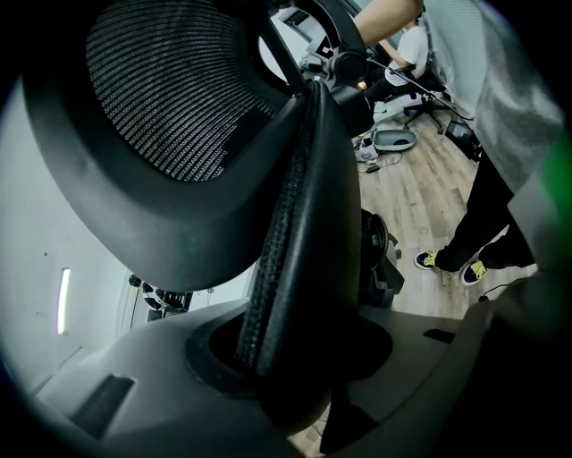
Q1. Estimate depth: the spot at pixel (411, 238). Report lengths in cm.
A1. about 72.7 centimeters

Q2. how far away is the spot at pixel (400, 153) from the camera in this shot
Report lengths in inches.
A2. about 38.7 inches

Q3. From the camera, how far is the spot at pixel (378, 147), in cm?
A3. about 110.0 centimeters

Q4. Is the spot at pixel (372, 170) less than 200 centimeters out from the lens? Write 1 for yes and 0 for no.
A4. 1

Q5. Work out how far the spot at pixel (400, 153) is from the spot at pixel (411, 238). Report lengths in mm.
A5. about 891 millimeters

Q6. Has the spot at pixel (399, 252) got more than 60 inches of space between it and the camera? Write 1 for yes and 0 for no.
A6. 0

